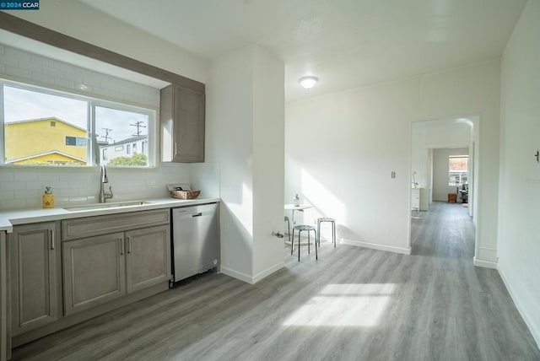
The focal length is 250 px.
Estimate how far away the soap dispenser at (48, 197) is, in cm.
236.7
